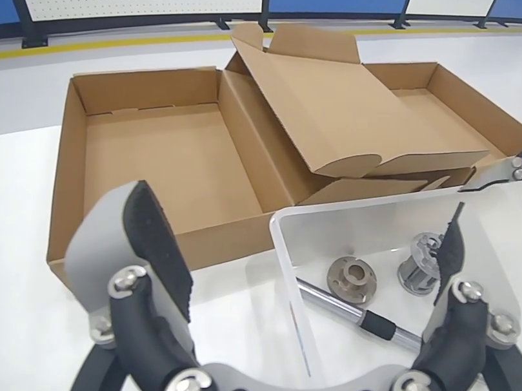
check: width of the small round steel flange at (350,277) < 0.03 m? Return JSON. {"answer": false}
